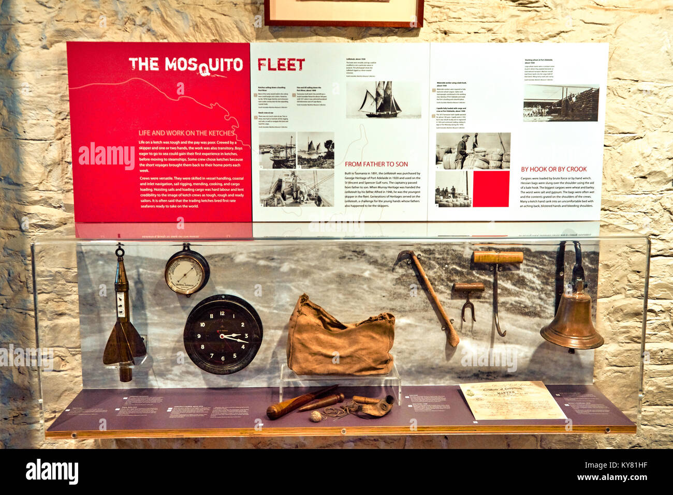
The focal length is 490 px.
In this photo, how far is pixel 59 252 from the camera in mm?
2080

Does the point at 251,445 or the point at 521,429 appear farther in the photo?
the point at 251,445

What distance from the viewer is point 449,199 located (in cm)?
240

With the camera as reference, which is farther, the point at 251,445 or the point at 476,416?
the point at 251,445

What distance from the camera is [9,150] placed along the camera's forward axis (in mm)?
2336

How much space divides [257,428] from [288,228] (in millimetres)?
886

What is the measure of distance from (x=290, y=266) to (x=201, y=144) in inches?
29.1

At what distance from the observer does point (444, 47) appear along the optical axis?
91.2 inches

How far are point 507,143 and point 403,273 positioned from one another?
82 centimetres

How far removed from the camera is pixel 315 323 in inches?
87.7

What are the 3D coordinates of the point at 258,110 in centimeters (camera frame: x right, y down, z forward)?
(-37, -66, 234)

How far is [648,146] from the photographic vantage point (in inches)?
94.3

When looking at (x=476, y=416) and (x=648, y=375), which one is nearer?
(x=476, y=416)

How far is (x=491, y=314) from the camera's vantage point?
231cm

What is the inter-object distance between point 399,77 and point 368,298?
1.06 metres

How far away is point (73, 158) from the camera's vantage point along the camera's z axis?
2324 millimetres

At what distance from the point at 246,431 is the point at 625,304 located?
1740 millimetres

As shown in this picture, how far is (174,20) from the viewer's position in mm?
2293

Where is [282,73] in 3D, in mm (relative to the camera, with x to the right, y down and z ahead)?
(-257, -826, 2320)

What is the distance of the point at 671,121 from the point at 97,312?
2.88 meters

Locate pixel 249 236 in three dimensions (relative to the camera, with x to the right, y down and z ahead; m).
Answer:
(-0.37, -0.05, 2.09)
